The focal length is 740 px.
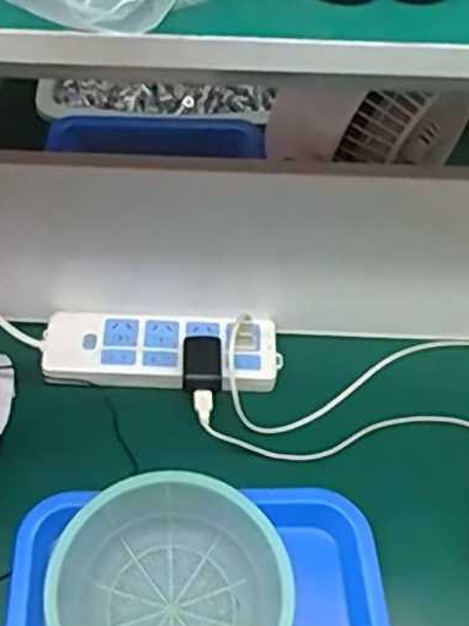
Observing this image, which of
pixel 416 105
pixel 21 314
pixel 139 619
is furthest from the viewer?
pixel 21 314

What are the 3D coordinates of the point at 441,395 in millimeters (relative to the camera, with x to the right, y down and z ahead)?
(213, 86, 780)

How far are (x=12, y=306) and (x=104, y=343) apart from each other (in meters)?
0.12

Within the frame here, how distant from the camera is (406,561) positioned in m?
0.66

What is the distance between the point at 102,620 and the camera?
1.971 feet

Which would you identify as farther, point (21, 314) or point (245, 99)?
point (245, 99)

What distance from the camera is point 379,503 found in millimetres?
695

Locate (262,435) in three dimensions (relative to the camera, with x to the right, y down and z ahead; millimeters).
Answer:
(27, 120, 726)

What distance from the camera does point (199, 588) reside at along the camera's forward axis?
2.052 ft

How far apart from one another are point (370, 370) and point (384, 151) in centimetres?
23.1

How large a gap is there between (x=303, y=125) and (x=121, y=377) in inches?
12.02

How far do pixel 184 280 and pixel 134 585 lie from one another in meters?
0.33

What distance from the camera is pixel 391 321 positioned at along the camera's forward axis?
0.83 m

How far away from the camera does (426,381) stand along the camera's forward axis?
79.1 centimetres

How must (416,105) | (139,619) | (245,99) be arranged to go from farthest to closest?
(245,99) → (416,105) → (139,619)

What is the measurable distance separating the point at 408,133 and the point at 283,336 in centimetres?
24.5

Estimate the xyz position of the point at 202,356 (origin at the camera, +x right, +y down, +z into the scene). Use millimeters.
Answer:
(-32, 44, 736)

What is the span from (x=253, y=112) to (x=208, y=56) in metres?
0.54

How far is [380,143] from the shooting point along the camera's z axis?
701mm

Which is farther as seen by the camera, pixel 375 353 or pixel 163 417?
pixel 375 353

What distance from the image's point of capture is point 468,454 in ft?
2.31

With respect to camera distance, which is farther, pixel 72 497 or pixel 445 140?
pixel 445 140

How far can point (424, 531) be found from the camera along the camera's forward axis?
0.68m
